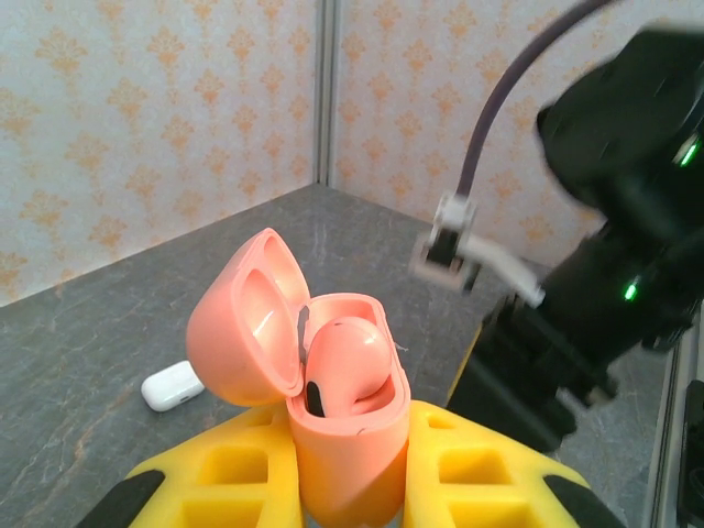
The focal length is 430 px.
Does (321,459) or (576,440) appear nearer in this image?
(321,459)

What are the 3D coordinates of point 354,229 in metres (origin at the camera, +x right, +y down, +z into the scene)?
(0.015, -0.065, 0.792)

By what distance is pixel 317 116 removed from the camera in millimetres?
933

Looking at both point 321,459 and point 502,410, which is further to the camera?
point 502,410

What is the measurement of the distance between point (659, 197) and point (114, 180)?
2.202ft

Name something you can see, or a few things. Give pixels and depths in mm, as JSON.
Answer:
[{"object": "salmon-pink charging case", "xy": [347, 440], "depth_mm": 64}]

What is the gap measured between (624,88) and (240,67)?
701mm

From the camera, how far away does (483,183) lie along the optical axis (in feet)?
2.611

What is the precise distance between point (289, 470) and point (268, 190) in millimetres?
878

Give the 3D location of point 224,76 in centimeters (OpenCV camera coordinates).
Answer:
(-20.5, -31.8, 72.6)

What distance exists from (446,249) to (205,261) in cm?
50.6

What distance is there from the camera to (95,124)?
0.590m

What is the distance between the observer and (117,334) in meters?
0.519

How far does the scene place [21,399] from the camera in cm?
43.1

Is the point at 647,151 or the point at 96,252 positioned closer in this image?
the point at 647,151

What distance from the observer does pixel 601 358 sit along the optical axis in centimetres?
21.8

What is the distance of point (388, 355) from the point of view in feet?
0.248

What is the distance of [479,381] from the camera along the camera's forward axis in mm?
215
